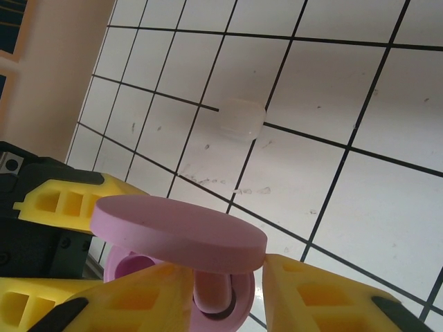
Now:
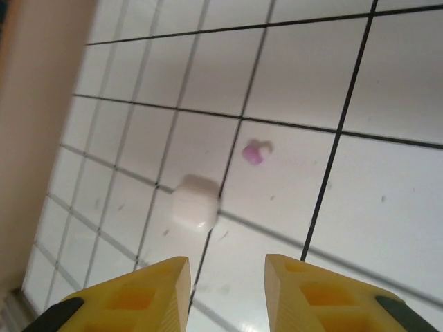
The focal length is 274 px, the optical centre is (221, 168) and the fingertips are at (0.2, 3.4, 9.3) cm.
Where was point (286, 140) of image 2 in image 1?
[335, 56]
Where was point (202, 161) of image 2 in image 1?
[249, 81]
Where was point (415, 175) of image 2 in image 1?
out of view
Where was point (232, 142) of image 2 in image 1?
[282, 61]
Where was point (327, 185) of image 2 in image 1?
[373, 93]
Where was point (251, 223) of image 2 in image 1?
[296, 132]
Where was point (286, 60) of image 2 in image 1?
out of view
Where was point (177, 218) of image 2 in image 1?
[222, 131]
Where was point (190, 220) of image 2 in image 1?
[235, 130]
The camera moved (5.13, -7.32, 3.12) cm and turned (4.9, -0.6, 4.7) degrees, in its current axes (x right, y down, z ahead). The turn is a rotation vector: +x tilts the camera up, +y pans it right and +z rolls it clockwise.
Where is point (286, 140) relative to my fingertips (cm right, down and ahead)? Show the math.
In image 1: (335, 56)
Lens distortion: small
Corrected for the turn = (335, 56) rotated by (-4.9, 0.6, -4.7) degrees = (326, 73)
Parallax in y = 73 - 140 = -67 px
Pixels from centre = 73 - 168 = -95 px
Depth = (focal length * move down - pixels from centre * move ahead) / parallax = (274 * (-7.32) - (-95) * 3.12) / (-67) = (-2005.68 - (-296.4)) / (-67) = -1709.28 / (-67) = 25.5 cm
Right of the camera = (x - centre x) * depth / focal length = (286 - 221) * 25.5 / 274 = 6.0 cm
Down from the camera = (y - centre y) * depth / focal length = (140 - 168) * 25.5 / 274 = -2.6 cm
Offset = (right, down, depth) - fingertips = (6.0, -2.6, 25.5) - (0.2, 3.4, 9.3) = (5.8, -6.0, 16.2) cm
Is that point where the fingertips would close? no
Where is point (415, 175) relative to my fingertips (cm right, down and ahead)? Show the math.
In image 1: out of view, so can't triangulate
Depth: about 18.9 cm
Right of the camera: about 13.6 cm
Down from the camera: about 0.5 cm
Offset = (right, down, depth) - fingertips = (13.6, 0.5, 18.9) - (0.2, 3.4, 9.3) = (13.4, -2.9, 9.6) cm
Is that point where the fingertips would close? no
